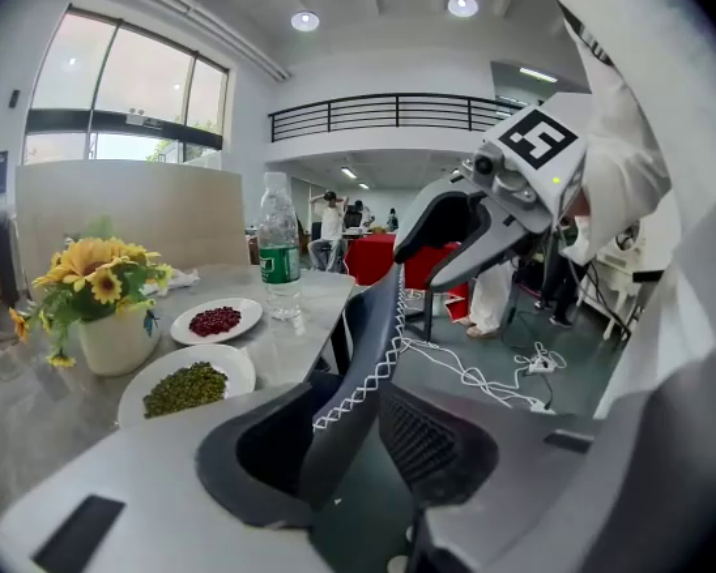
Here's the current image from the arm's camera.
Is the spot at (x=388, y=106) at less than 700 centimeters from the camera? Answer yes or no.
Yes.

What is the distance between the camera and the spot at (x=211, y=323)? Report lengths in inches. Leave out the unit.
10.4

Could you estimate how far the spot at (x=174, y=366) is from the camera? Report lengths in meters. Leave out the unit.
0.171

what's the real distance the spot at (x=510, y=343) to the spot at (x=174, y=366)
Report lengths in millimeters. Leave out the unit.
2006

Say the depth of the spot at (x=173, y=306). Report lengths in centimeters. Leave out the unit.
32.7

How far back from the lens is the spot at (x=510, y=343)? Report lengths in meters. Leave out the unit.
1.428

